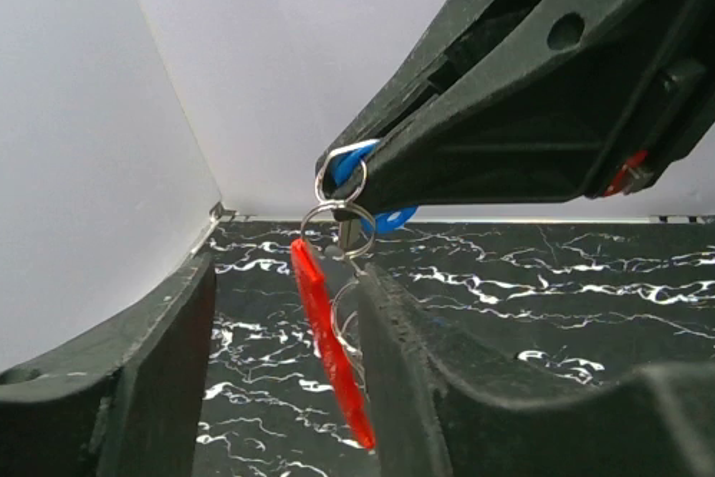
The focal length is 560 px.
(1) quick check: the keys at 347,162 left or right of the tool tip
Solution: Right.
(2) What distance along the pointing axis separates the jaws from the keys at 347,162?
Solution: 3.7cm.
